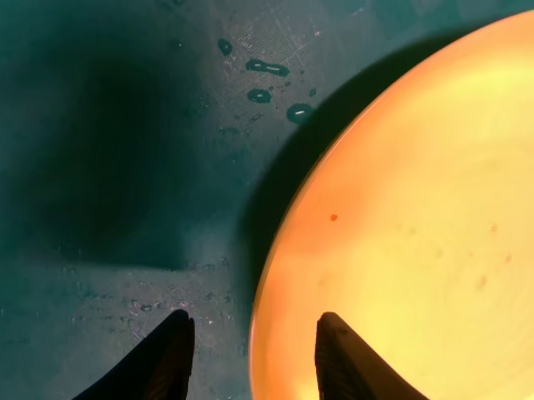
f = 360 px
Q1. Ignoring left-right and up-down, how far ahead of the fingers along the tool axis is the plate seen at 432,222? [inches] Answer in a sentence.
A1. Ignoring sideways offset, the plate seen at 432,222 is ahead of the fingertips along the gripper's axis by 1.5 inches.

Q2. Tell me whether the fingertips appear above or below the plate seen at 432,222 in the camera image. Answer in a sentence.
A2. The fingertips appear below the plate seen at 432,222 in the camera image.

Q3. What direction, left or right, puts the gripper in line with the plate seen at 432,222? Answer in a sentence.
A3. To center on the plate seen at 432,222, the arm must translate right.

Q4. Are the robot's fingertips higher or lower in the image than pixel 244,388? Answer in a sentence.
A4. The robot's fingertips are higher in the image.

